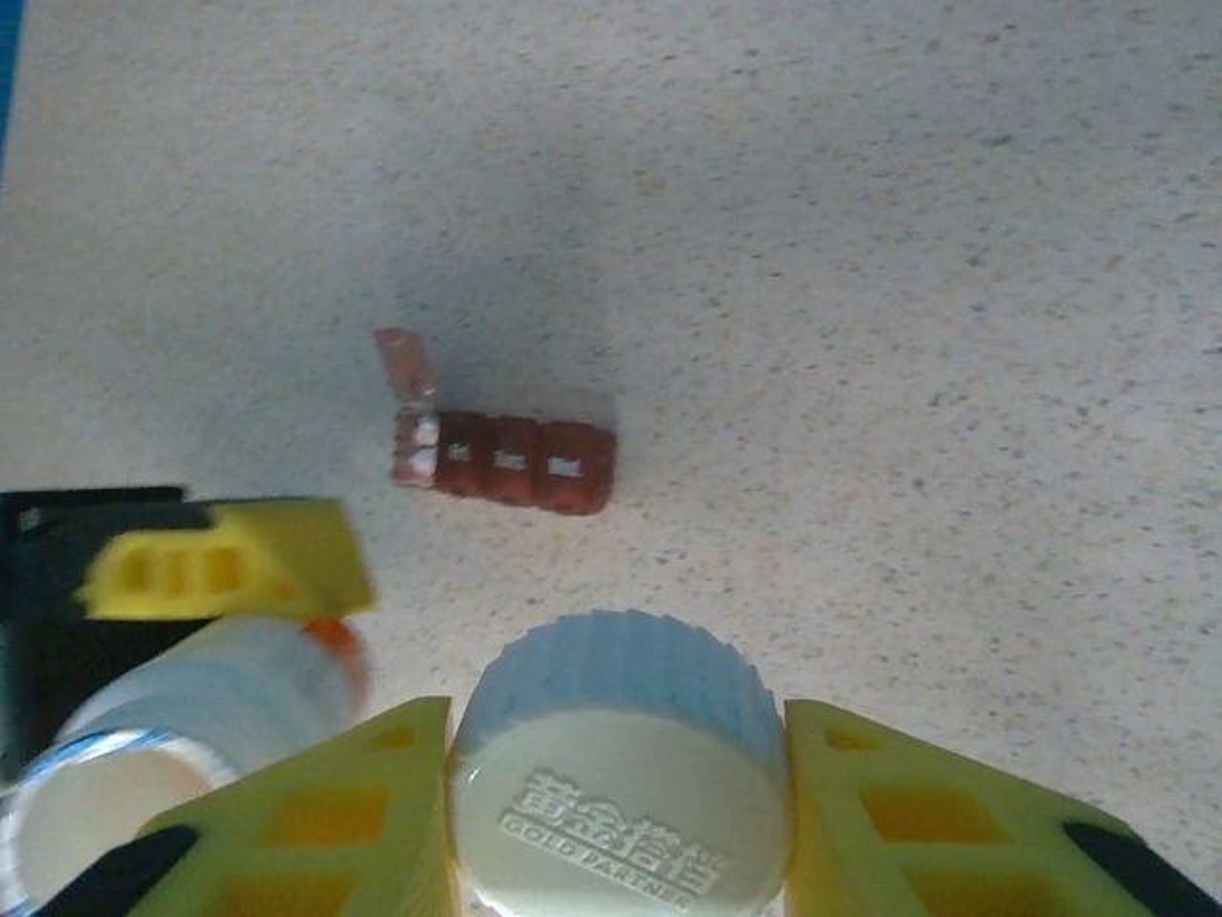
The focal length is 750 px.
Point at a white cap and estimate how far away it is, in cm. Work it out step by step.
Position in the image: (621, 778)
Edges: (455, 764), (783, 764)
Apparent size = 783 - 455 = 328 px
Actual size ≈ 3.3 cm
Distance = focal length × actual size / apparent size = 750 × 3.3 / 328 = 7.5 cm
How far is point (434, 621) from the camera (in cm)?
38.5
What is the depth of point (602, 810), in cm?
7.9
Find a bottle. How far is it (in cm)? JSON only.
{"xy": [256, 688], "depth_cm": 13.0}
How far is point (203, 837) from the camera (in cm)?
6.1
